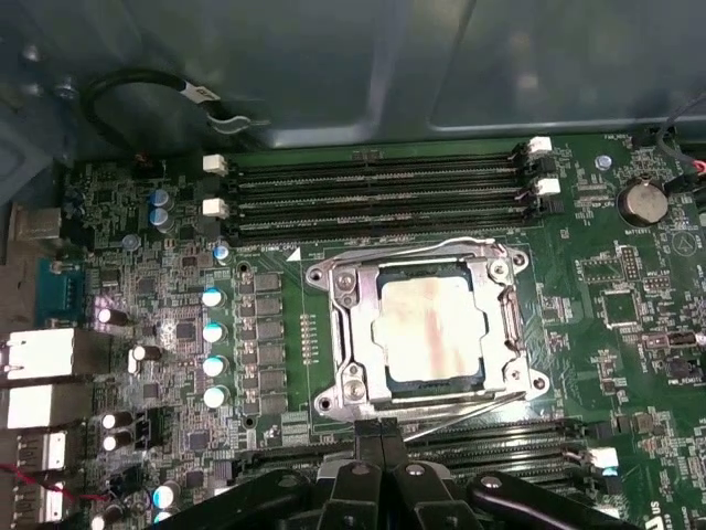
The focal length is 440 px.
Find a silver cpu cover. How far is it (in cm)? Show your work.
Pixel: (425, 317)
Opposite edges: (332, 342), (519, 319)
Size in pixels = √((519 − 332)² + (342 − 319)²) = 188 px
Physical size ≈ 8.3 cm
Depth = focal length × physical size ÷ size in pixels = 440 × 8.3 ÷ 188 = 19.4 cm
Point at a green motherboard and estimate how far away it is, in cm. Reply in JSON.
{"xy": [607, 286], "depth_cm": 20.3}
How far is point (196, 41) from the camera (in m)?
0.143
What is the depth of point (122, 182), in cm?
20.2
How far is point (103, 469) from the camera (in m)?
0.174
